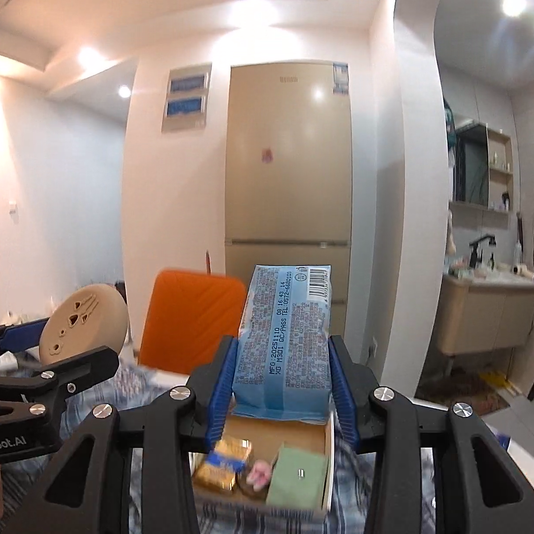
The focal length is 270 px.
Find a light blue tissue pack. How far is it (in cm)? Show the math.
Position in the image: (287, 338)
Endpoints: (237, 344), (326, 344)
Size in pixels = 326 - 237 = 89 px
Real size ≈ 3.8 cm
Depth = focal length · real size / size in pixels = 270 · 3.8 / 89 = 11.5 cm
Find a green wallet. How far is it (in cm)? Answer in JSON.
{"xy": [297, 479], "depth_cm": 26.0}
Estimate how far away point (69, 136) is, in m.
1.978
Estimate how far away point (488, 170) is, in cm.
129.8
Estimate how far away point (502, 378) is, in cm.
141.0
